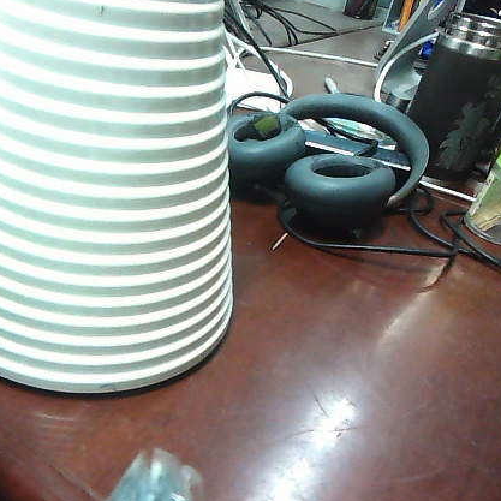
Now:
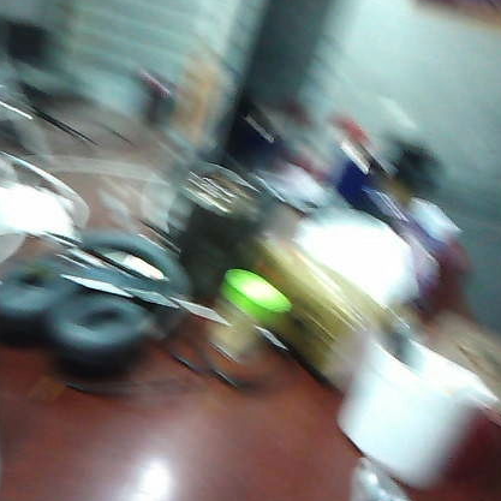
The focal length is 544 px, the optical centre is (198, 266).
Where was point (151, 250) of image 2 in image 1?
[387, 114]
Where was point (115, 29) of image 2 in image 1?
out of view
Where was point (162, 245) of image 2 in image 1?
[395, 113]
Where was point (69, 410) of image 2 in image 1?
[302, 263]
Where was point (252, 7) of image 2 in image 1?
out of view
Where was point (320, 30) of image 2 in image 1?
out of view
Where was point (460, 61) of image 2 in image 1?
out of view
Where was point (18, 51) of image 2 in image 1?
out of view
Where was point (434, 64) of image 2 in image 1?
out of view
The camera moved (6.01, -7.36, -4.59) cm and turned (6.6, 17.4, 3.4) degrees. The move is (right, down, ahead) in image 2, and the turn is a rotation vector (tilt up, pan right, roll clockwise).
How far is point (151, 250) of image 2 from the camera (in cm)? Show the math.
Same point in image 1: (387, 114)
Lens distortion: small
Corrected for the turn = (387, 114) rotated by (-6.6, -17.4, -3.4) degrees = (206, 181)
Shift in y = 181 - 250 = -69 px
Pixels from centre = 181 - 266 = -85 px
Depth = (focal length × move down - pixels from centre × move ahead) / shift = (544 × (-7.36) - (-85) × (-4.59)) / (-69) = (-4003.84 - 390.15) / (-69) = -4393.99 / (-69) = 63.7 cm
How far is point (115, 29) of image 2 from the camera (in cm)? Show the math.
Same point in image 1: out of view, so can't triangulate
Depth by eye ≈ 152.5 cm
